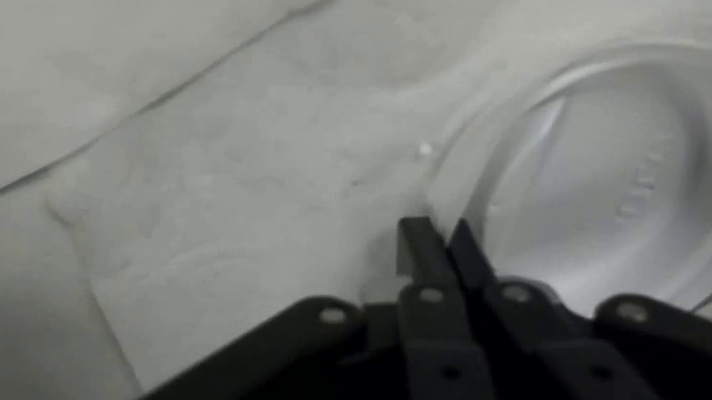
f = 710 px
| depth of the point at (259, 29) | 14.7cm |
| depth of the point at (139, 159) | 15.7cm |
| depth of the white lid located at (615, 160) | 18.4cm |
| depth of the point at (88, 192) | 15.9cm |
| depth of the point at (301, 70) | 15.5cm |
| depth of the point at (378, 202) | 17.7cm |
